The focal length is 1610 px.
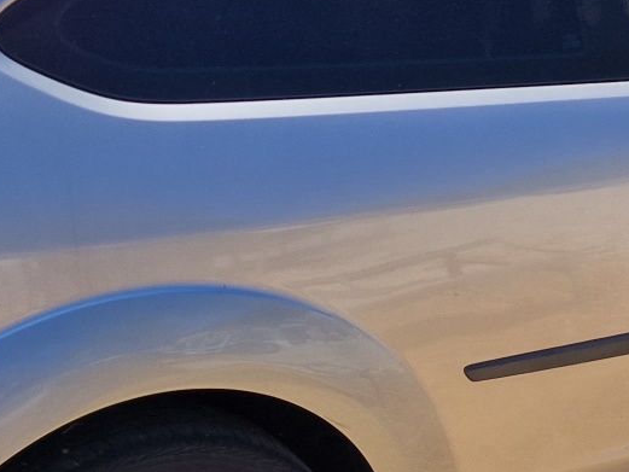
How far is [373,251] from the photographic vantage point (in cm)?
254

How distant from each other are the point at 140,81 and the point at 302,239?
1.10 ft

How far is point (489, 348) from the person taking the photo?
267cm

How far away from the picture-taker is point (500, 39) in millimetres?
2704

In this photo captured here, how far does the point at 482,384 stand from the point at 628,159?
454mm

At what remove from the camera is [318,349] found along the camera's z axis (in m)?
2.54

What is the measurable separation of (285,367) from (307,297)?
11 centimetres

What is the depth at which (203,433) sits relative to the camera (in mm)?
2543

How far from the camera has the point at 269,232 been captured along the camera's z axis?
248cm

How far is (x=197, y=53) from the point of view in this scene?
2.52 metres

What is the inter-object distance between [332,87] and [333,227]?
23 cm

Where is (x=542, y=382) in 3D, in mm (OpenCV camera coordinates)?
(391, 252, 2747)

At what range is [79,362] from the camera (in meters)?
2.40

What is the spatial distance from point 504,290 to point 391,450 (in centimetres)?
32

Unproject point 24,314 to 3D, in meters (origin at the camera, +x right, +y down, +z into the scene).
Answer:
(-0.40, 0.11, 2.37)

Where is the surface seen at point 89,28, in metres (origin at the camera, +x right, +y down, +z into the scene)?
(-0.32, -0.31, 2.47)

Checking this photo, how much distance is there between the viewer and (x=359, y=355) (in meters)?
2.57
